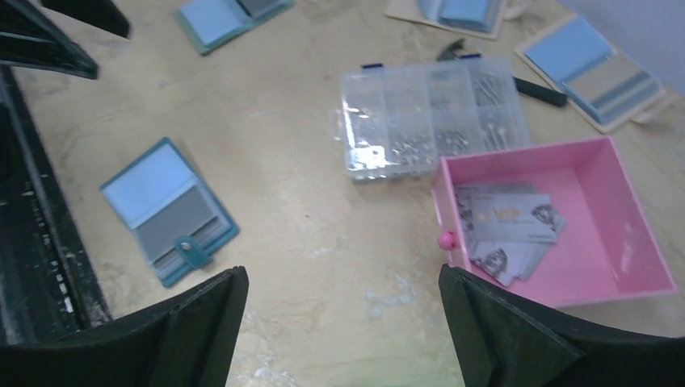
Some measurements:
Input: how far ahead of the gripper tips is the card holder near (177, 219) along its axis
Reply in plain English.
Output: 8 inches.
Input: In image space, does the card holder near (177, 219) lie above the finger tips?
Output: Yes.
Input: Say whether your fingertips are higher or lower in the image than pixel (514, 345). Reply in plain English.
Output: The fingertips are higher in the image.
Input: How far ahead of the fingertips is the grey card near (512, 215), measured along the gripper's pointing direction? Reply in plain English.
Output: 7 inches more.
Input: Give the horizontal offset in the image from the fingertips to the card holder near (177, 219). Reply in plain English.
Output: Best guess: 8 inches left.
